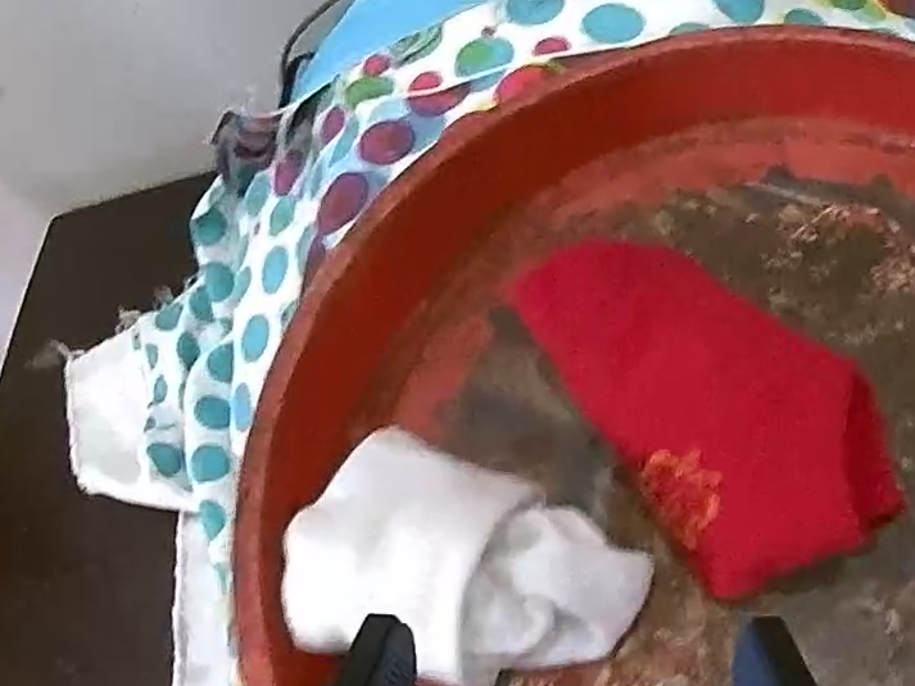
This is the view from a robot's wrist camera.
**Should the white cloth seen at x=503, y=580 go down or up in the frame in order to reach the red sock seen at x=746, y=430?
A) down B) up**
B)

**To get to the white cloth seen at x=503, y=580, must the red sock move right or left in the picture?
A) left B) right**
A)

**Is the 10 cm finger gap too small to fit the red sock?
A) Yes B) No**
B)

